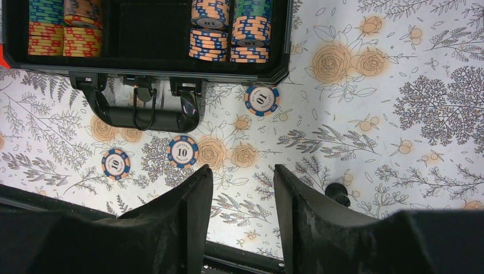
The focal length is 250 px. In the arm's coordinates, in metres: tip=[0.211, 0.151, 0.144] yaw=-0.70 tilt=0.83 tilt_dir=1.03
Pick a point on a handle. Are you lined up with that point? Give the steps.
Handle: at (178, 122)
Where the gripper would land if lowered straight down: (265, 148)
Offset right in the image ≈ -0.097 m
Offset up in the image ≈ 0.031 m
Image right, in the arm's axes = (cos(yaw), sin(yaw)) = (cos(-0.70), sin(-0.70)) = (0.765, -0.644)
Image up, in the arm's axes = (-sin(yaw), cos(yaw)) = (0.644, 0.765)
Move = offset right × image right + offset up × image up = -0.097 × (0.765, -0.644) + 0.031 × (0.644, 0.765) = (-0.054, 0.086) m
New position = tip + move = (0.211, 0.151) + (-0.054, 0.086) = (0.157, 0.237) m
Length of the move = √((-0.054)² + 0.086²) = 0.102 m
Lined up (within 0.02 m)? 0.102 ≥ 0.02, so no
